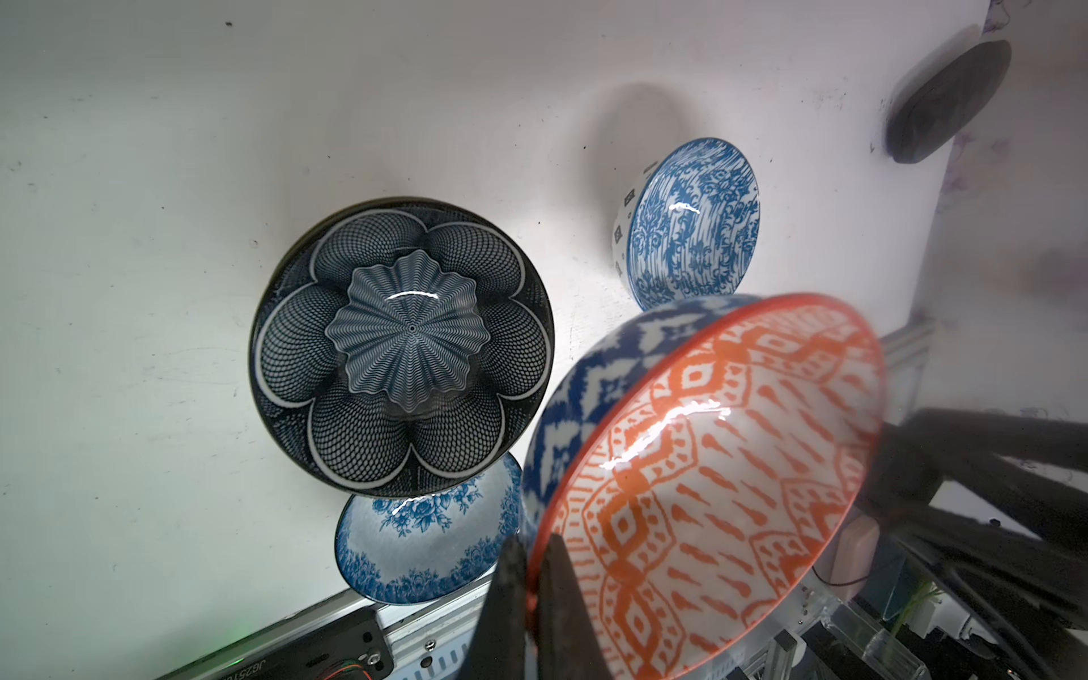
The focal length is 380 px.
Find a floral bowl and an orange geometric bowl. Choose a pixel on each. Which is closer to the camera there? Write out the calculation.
Floral bowl: pixel (402, 341), depth ≈ 19.1 cm
Orange geometric bowl: pixel (700, 501), depth ≈ 14.7 cm
Compare the depths: 14.7 < 19.1
Answer: orange geometric bowl
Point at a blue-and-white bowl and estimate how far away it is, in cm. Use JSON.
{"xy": [685, 230], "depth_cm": 30.5}
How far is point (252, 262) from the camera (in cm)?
20.5
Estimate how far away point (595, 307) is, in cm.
31.0
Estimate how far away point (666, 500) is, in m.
0.15
